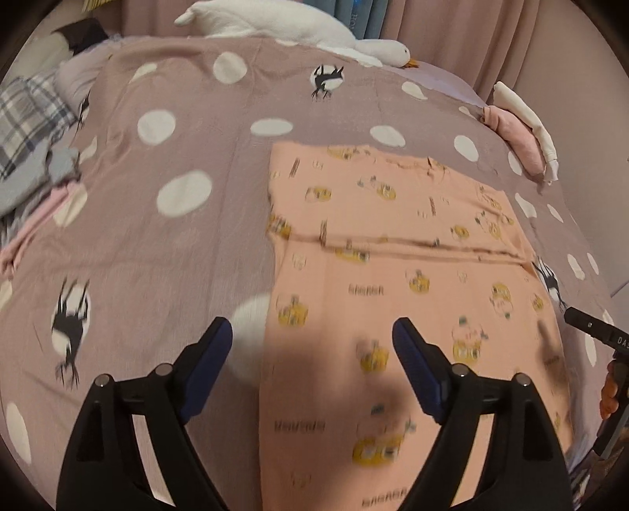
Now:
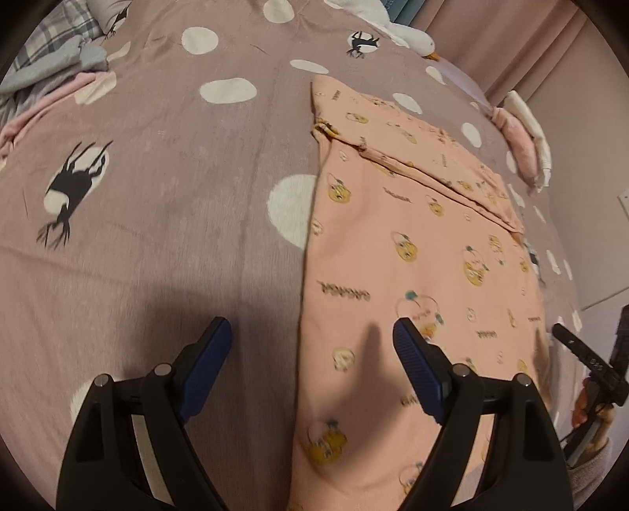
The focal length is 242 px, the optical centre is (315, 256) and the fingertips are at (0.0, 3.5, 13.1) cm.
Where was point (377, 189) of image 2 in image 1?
[341, 290]
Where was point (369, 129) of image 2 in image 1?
[332, 206]
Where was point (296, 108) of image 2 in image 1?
[251, 200]
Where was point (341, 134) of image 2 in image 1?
[296, 229]
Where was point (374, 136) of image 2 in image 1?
[339, 215]
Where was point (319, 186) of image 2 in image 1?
[271, 314]
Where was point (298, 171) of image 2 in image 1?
[250, 295]
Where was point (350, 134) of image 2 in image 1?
[307, 226]
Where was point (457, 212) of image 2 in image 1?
[448, 275]
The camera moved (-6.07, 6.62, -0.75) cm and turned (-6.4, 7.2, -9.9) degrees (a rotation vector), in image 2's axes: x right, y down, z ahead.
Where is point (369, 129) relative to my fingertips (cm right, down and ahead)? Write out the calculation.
In image 1: (332, 206)
Lens distortion: too large to triangulate
Depth ≈ 23.7 cm
Right of the camera ≈ 5.9 cm
Down from the camera ≈ -14.1 cm
From the fingertips = (right, down, depth) − fingertips = (5.9, -14.1, 23.7) − (0.0, 3.5, 13.1) = (5.9, -17.6, 10.6) cm
Between the fingers? no
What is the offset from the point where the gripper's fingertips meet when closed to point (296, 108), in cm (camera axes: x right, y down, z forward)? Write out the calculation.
In image 1: (251, 200)
Lens distortion: large, but it has little effect on this depth
With the camera's turn undone = (251, 200) rotated by (6.4, -7.2, 9.9) degrees = (228, 154)
Parallax in x = 228 − 296 = -68 px
Pixels from centre = 228 − 315 = -87 px
Depth = (focal length × move right − pixels from centre × move ahead) ÷ parallax = (242 × (-6.07) − (-87) × (-0.75)) ÷ (-68) = (-1468.94 − 65.25) ÷ (-68) = -1534.19 ÷ (-68) = 22.6 cm
Right of the camera ≈ -2.1 cm
Down from the camera ≈ -16.1 cm
From the fingertips = (right, down, depth) − fingertips = (-2.1, -16.1, 22.6) − (0.0, 3.5, 13.1) = (-2.1, -19.6, 9.5) cm
Between the fingers? no
